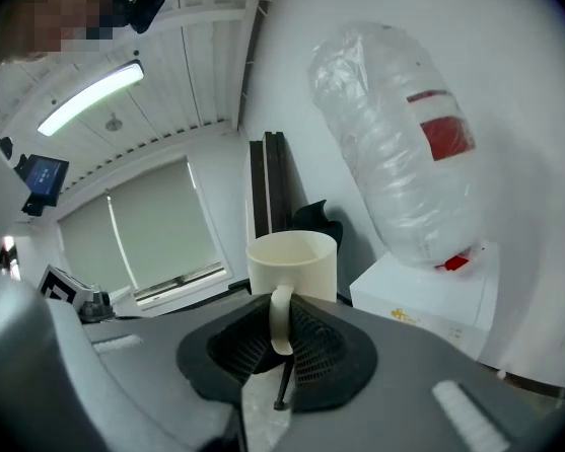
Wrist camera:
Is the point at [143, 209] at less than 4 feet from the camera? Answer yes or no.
no

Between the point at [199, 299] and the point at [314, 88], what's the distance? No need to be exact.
9 feet

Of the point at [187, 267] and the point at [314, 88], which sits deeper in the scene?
the point at [187, 267]

